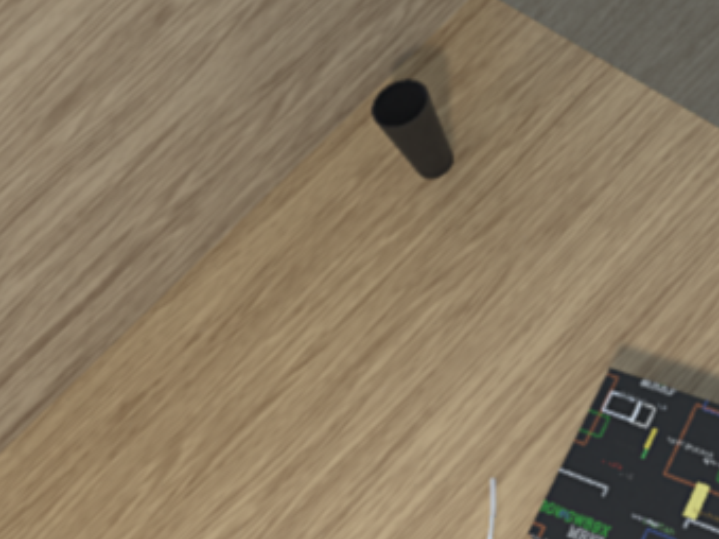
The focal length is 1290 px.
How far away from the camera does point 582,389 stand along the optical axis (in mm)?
1242

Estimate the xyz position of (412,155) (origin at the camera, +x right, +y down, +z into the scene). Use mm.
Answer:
(58, -124, 1409)

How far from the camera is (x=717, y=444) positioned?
3.588 ft

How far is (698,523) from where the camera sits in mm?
1065

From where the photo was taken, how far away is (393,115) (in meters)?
1.42

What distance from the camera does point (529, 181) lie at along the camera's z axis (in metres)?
1.40

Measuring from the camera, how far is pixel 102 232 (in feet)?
4.64

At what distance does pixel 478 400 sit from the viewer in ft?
4.21

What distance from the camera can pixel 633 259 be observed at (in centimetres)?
129.4

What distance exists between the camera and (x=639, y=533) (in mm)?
1082
